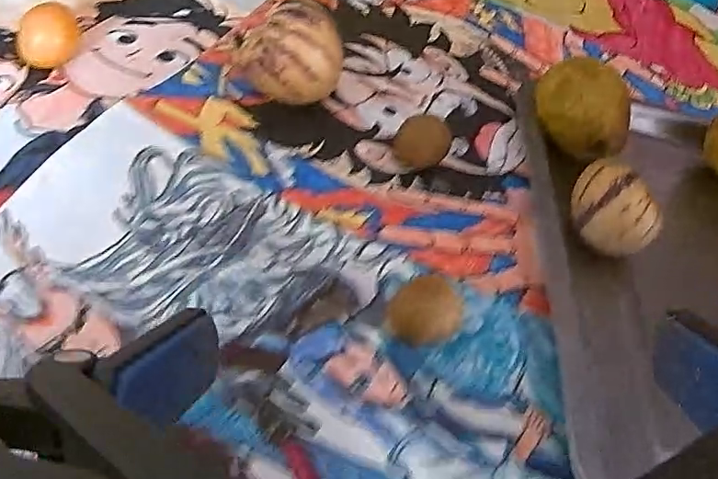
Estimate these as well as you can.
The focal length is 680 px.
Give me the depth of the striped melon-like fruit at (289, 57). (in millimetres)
322

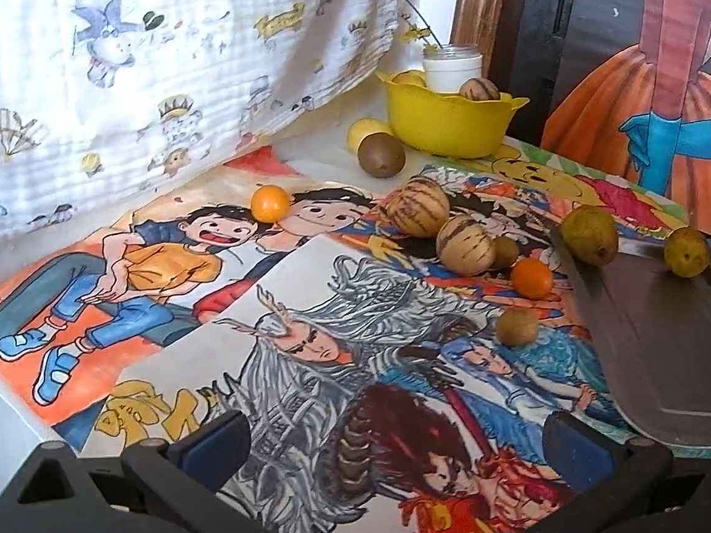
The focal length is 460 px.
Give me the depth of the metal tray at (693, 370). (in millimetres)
294

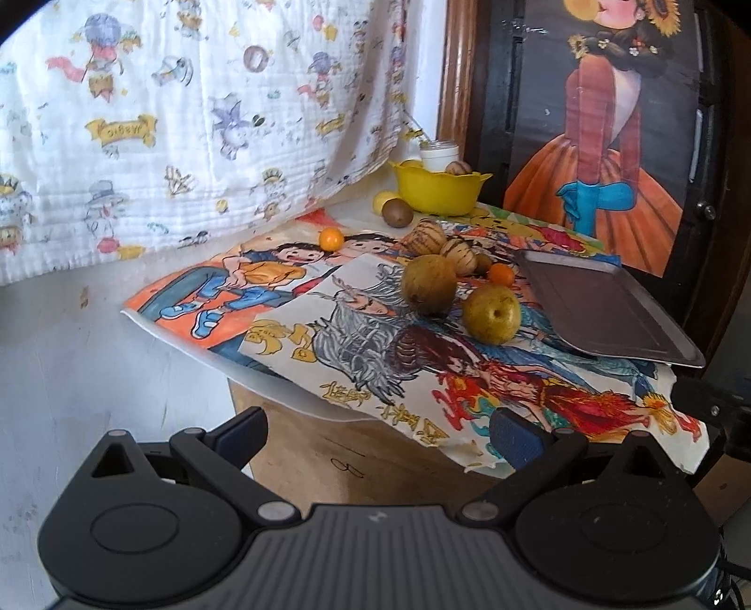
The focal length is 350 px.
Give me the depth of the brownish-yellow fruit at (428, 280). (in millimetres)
303

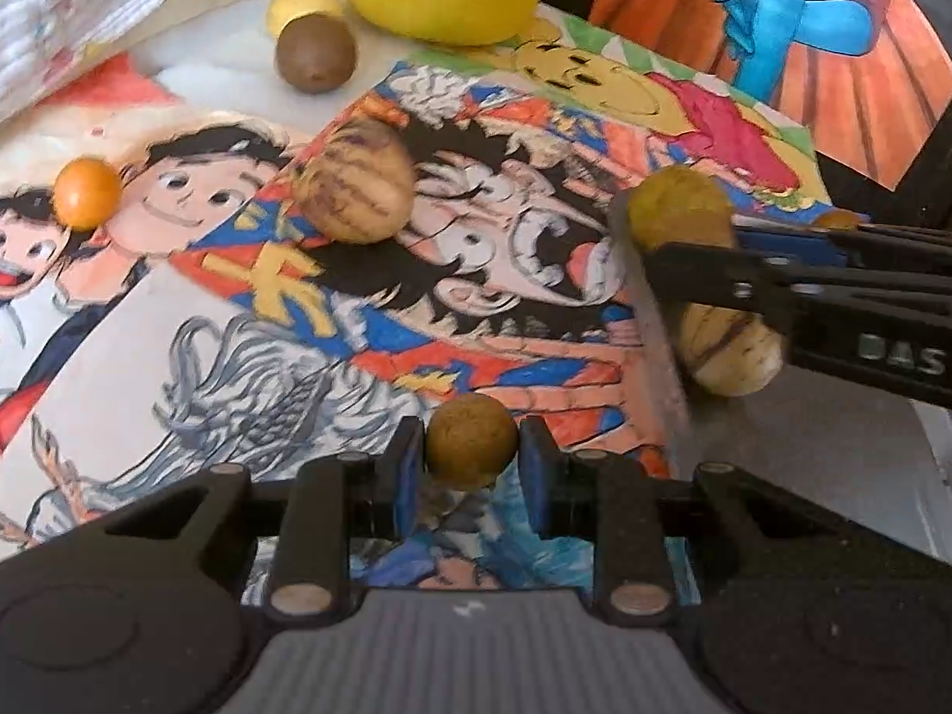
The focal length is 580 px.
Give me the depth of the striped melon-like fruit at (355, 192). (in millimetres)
231

